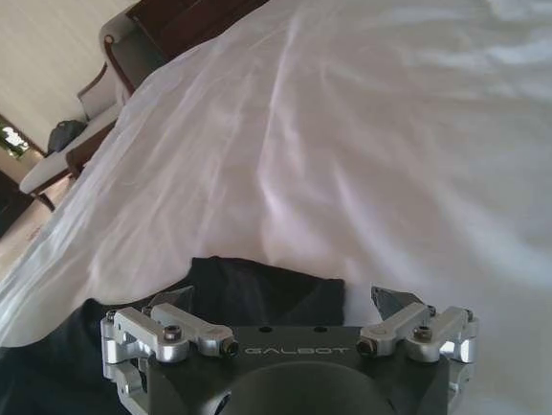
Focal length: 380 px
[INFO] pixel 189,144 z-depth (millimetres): 622
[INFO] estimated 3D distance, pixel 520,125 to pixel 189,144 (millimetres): 476
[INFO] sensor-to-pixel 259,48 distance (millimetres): 793
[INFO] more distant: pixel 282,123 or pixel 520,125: pixel 282,123
